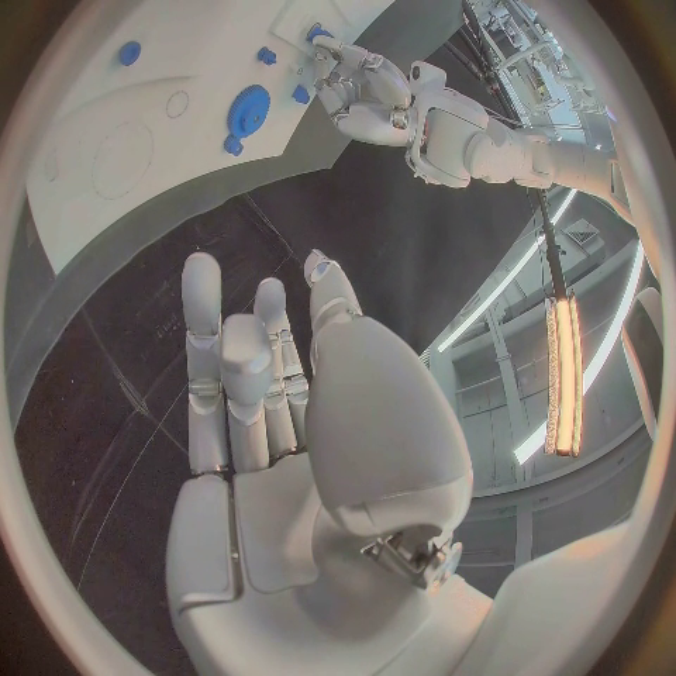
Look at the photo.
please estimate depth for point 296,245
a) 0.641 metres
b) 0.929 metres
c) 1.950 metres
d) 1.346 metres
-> b) 0.929 metres
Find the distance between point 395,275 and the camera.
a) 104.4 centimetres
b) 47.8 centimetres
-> a) 104.4 centimetres
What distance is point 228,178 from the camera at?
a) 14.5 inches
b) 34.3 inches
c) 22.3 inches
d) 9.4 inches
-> d) 9.4 inches
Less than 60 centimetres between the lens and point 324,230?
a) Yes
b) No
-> b) No
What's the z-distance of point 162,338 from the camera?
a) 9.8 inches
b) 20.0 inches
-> b) 20.0 inches
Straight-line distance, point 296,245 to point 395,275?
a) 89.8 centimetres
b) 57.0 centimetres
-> b) 57.0 centimetres
